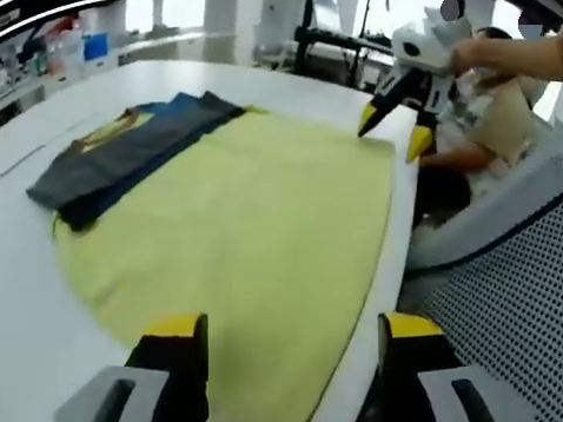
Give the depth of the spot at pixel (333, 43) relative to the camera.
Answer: About 26.5 in.
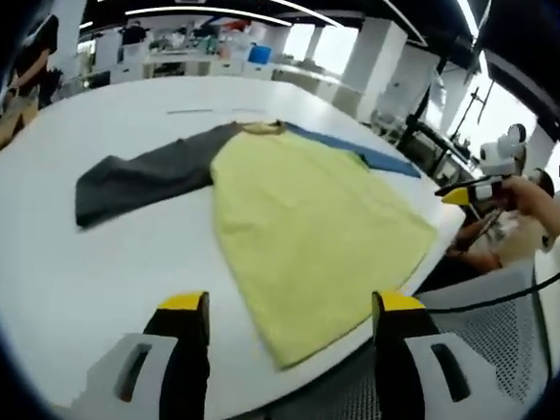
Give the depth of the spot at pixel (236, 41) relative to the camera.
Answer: About 70.2 in.
